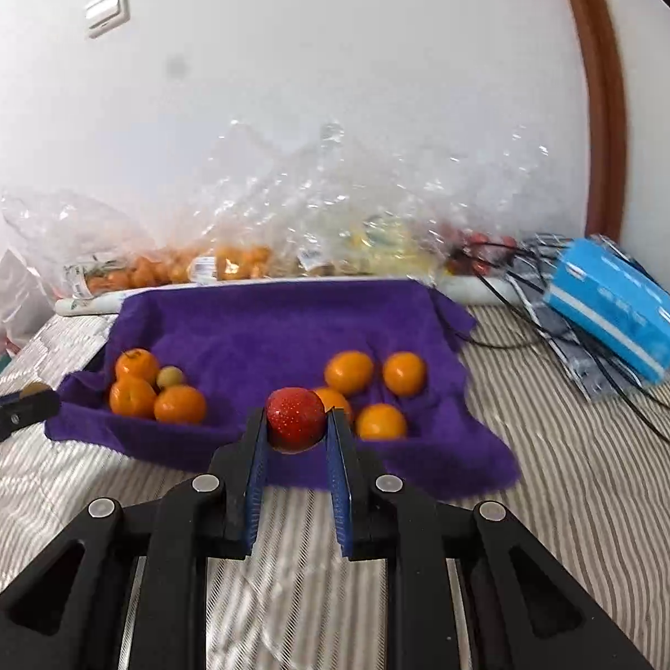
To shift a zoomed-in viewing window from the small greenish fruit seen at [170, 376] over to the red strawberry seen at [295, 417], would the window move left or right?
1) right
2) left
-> 1
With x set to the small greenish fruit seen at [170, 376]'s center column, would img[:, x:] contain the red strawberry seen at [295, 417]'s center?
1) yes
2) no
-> 1
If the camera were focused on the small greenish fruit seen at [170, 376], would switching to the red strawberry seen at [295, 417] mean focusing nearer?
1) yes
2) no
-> 1
